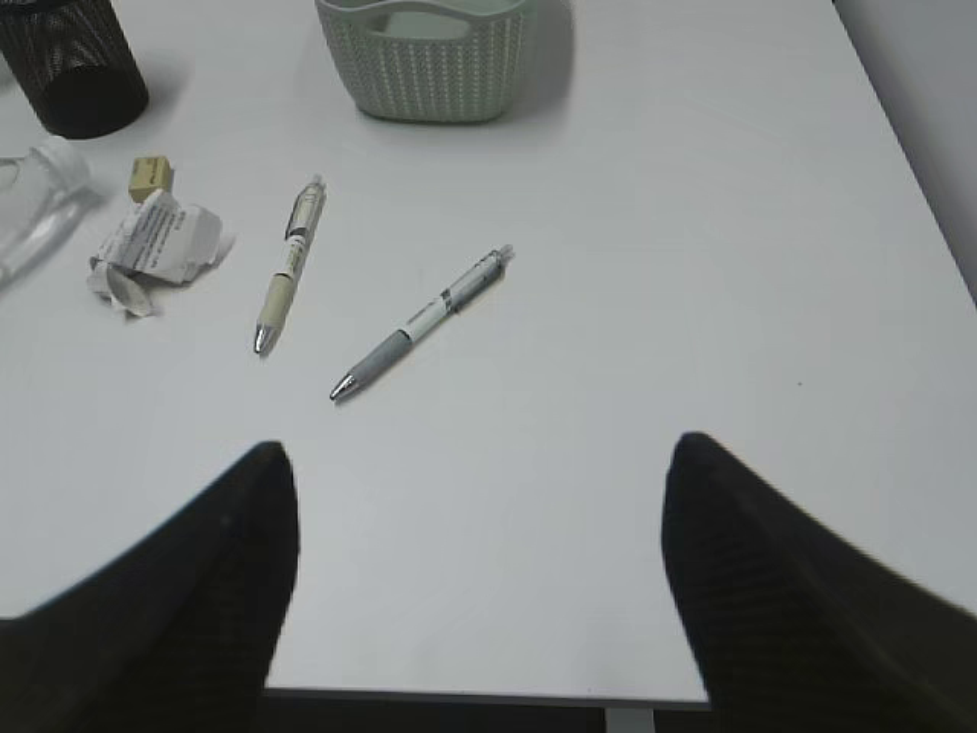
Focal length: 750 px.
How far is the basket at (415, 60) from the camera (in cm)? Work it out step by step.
Physical span ~ 13.1 cm
Opposite edges: (335, 61), (530, 61)
Span in the image = 530 - 335 = 195 px
Distance from the camera = focal length * physical span / span in the image = 750 * 13.1 / 195 = 50.4 cm
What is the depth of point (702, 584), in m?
0.104
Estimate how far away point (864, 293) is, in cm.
43.1
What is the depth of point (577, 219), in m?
0.473
